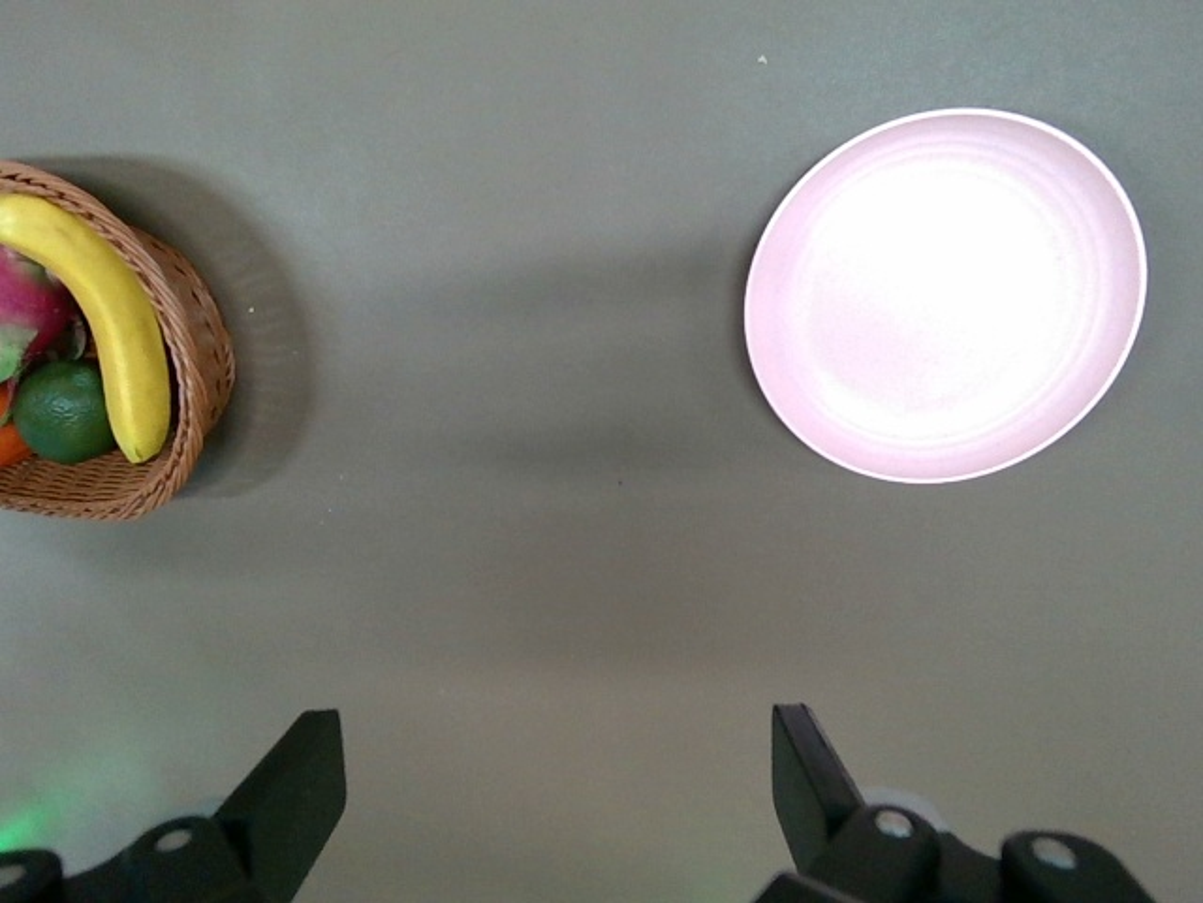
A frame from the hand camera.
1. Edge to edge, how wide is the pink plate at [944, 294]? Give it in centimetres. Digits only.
19.9
